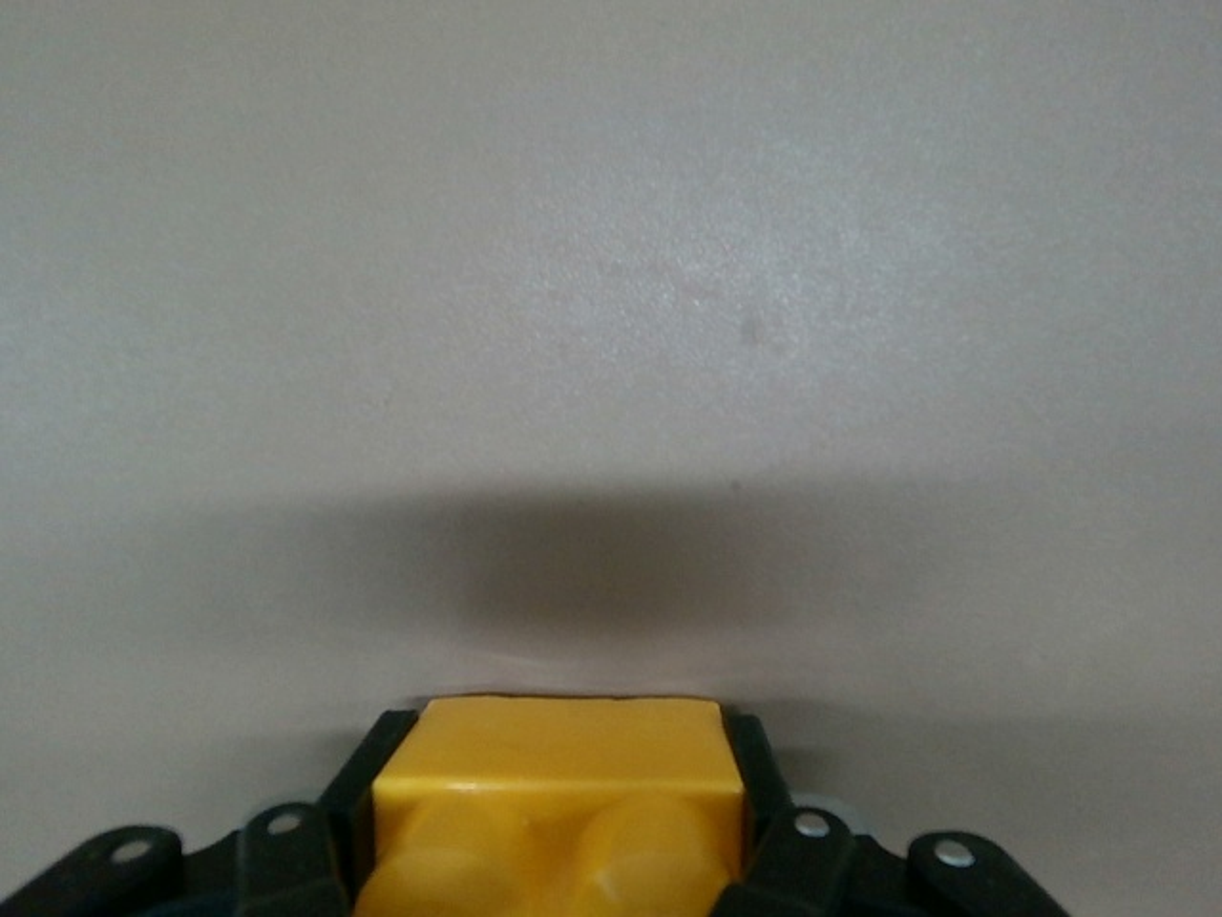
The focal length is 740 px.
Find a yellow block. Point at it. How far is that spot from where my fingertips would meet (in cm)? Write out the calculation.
Where the fingertips would meet: at (570, 746), depth: about 16.4 cm
Yellow block: at (524, 807), depth: about 12.0 cm
Ahead = object depth - fingertip depth = 12.0 - 16.4 = -4.4 cm
Right of the fingertips: about -0.5 cm
Down from the fingertips: about -0.7 cm
Distance = sqrt(ahead^2 + right^2 + down^2) = sqrt((-4.4)^2 + (-0.5)^2 + (-0.7)^2) = 4.5 cm
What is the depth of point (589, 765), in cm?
12.7
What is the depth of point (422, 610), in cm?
16.1
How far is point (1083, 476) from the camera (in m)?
0.15
